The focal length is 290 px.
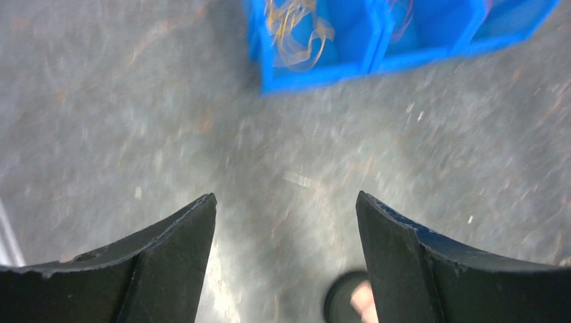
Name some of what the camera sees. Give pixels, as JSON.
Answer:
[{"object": "yellow cables", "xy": [296, 33]}]

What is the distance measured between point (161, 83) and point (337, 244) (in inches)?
13.65

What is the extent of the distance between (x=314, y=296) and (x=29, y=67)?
1.617 ft

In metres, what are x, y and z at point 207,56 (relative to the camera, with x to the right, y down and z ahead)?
(-0.118, -0.150, 0.412)

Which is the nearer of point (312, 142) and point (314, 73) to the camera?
point (314, 73)

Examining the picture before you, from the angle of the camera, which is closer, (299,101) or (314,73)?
(314,73)

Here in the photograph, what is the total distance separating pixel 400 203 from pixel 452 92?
0.718 ft

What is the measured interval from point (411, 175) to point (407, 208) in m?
0.054

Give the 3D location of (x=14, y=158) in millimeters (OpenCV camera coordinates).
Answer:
(-340, -4, 354)

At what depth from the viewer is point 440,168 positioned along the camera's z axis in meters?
0.496

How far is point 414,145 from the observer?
1.592ft

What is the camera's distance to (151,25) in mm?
396

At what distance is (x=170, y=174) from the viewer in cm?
39.5

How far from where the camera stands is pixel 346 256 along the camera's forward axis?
0.451m

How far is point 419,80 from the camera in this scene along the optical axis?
49.2cm

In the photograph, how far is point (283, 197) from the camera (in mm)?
430

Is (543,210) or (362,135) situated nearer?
(362,135)

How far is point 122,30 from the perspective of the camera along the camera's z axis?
38.7 centimetres
